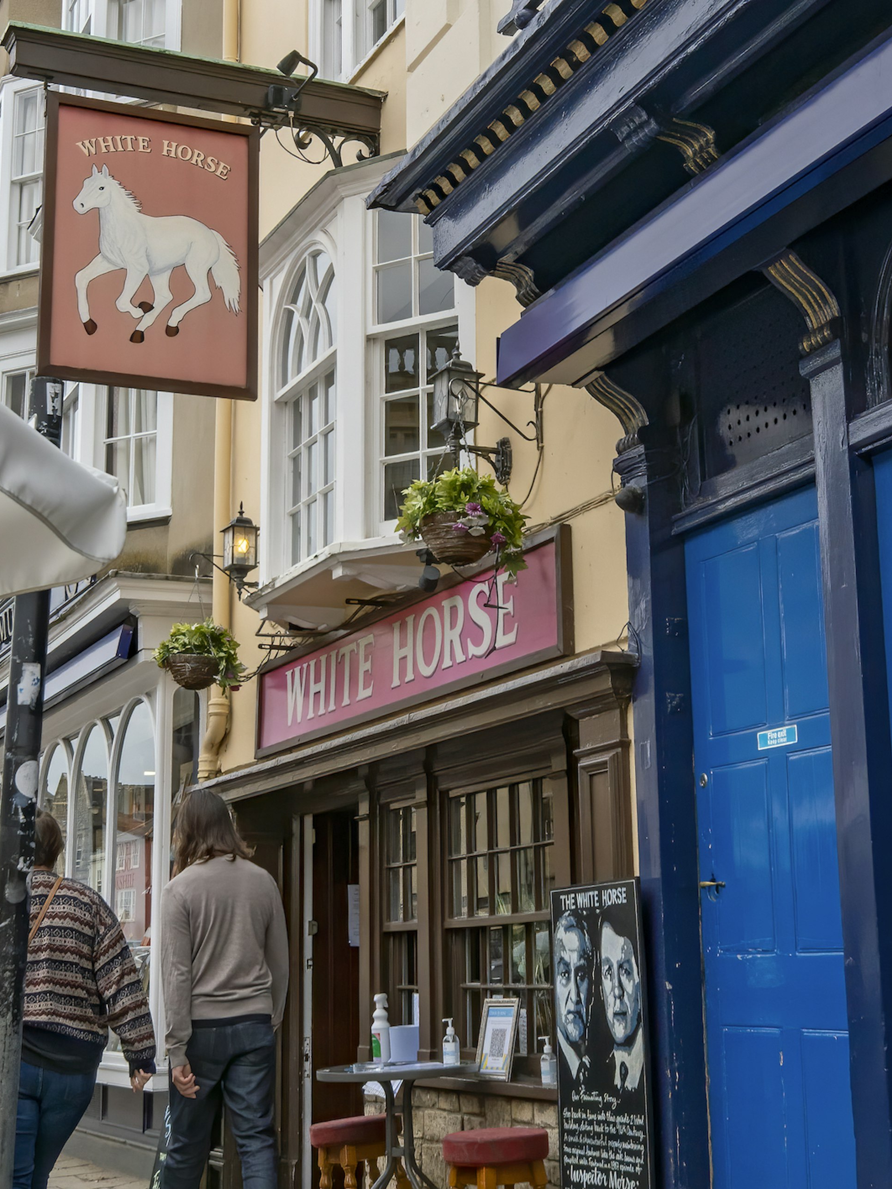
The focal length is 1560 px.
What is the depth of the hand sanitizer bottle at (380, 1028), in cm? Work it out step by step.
Opposite edges: (378, 993), (381, 1063)
Real size ≈ 35.1 cm
Apparent size = √((381 − 378)² + (1063 − 993)²) = 70 px
Distance = focal length × real size / apparent size = 1560 × 35.1 / 70 = 782.2 cm
